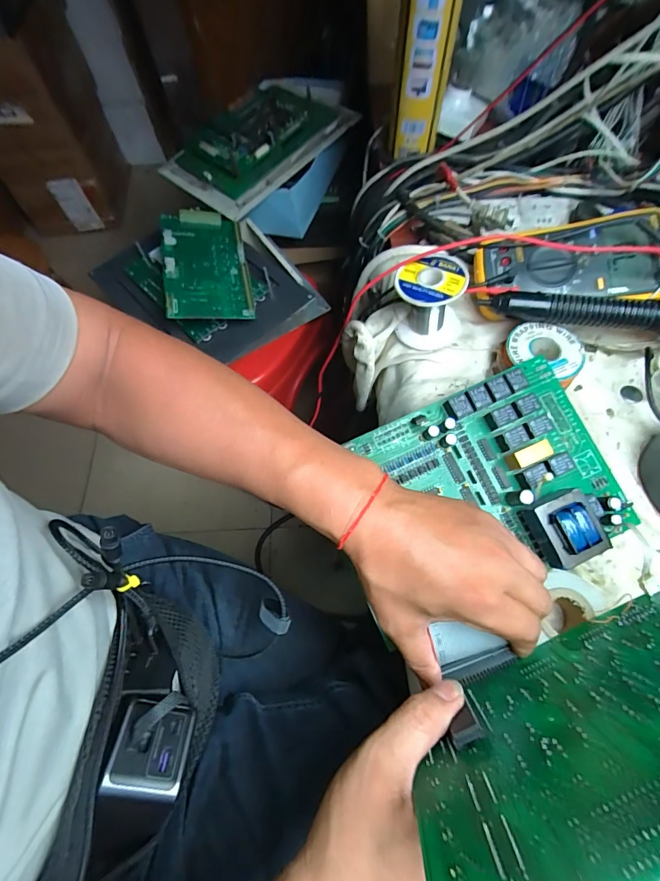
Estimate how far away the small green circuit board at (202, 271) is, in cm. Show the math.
Opposite edges: (208, 210), (208, 319)
Physical size ≈ 16.0 cm
Size in the image = 319 - 210 = 109 px
Focal length ≈ 410 px
Depth = focal length × physical size / size in the image = 410 × 16.0 / 109 = 60.2 cm
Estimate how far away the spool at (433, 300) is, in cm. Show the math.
Opposite edges: (434, 254), (433, 349)
Physical size ≈ 9.3 cm
Size in the image = √((434 - 433)² + (349 - 254)²) = 95 px
Depth = focal length × physical size / size in the image = 410 × 9.3 / 95 = 40.1 cm
